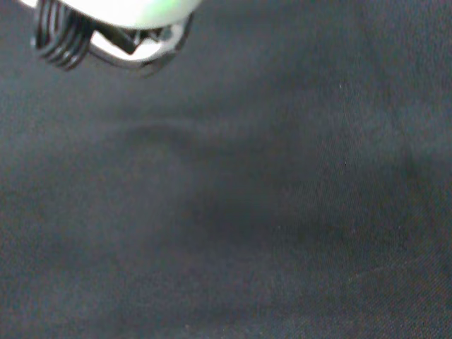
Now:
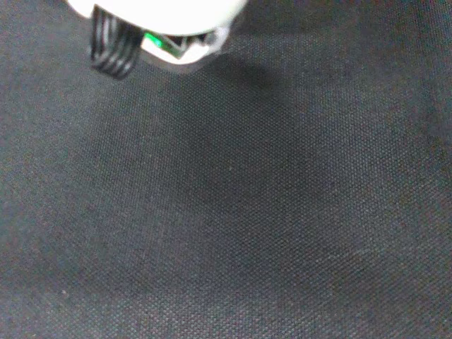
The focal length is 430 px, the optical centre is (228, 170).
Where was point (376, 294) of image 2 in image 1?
[394, 298]
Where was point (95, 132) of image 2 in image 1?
[183, 216]
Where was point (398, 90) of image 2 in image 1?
[386, 153]
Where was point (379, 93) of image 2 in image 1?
[373, 157]
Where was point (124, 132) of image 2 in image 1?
[202, 213]
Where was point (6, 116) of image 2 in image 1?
[121, 215]
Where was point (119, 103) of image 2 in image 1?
[195, 193]
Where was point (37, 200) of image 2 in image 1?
[153, 269]
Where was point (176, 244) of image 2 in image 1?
[253, 285]
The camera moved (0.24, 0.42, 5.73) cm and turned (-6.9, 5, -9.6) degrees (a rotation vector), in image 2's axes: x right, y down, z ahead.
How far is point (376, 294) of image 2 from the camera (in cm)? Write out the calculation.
In image 1: (394, 298)
Lens distortion: small
With the camera's turn undone = (394, 298) rotated by (6.9, -5, 9.6) degrees = (330, 262)
Parallax in x = 330 - 376 = -46 px
Pixels from centre = 330 - 228 = 102 px
Depth = (focal length * move right - pixels from centre * move ahead) / parallax = (430 * 0.24 - 102 * 5.73) / (-46) = (103.2 - 584.46) / (-46) = -481.26 / (-46) = 10.5 cm
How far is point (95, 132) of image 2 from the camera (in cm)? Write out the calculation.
In image 1: (183, 216)
Lens distortion: small
With the camera's turn undone = (183, 216) rotated by (6.9, -5, 9.6) degrees = (142, 153)
Parallax in x = 142 - 95 = 47 px
Pixels from centre = 142 - 228 = -86 px
Depth = (focal length * move right - pixels from centre * move ahead) / parallax = (430 * 0.24 - (-86) * 5.73) / 47 = (103.2 - (-492.78)) / 47 = 595.98 / 47 = 12.7 cm
